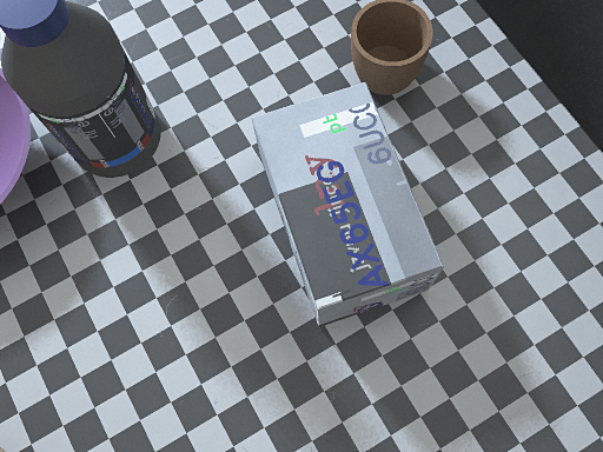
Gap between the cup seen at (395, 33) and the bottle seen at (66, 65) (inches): 5
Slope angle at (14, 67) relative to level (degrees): 59
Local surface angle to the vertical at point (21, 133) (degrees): 43
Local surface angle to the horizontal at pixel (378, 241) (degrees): 0
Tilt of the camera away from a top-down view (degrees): 19
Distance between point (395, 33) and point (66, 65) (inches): 8
